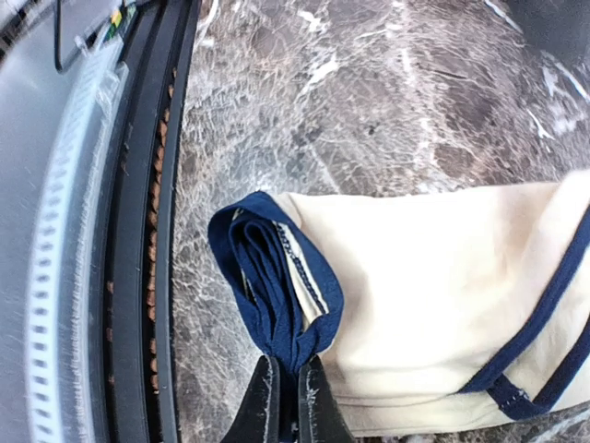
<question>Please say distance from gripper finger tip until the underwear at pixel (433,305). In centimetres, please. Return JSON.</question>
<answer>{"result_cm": 5.2}</answer>
